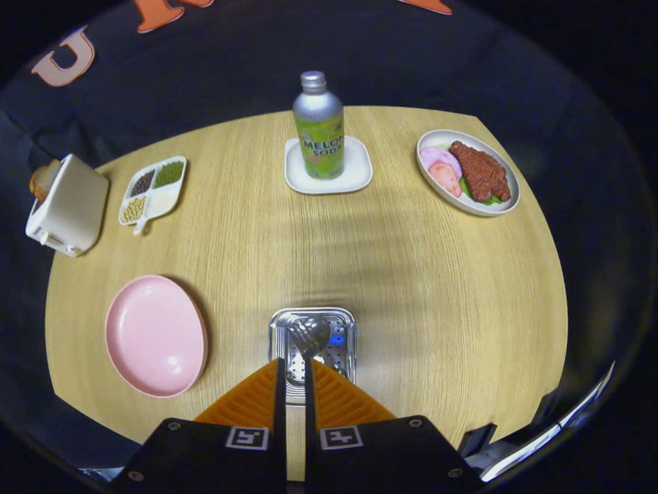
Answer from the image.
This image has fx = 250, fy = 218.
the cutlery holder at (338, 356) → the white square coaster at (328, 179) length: 282 millimeters
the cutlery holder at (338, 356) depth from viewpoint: 257 millimeters
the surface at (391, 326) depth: 280 millimeters
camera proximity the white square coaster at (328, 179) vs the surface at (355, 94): the white square coaster at (328, 179)
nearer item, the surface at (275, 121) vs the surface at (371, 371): the surface at (371, 371)
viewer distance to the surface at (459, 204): 322 millimeters
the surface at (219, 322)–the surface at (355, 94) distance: 619 millimeters
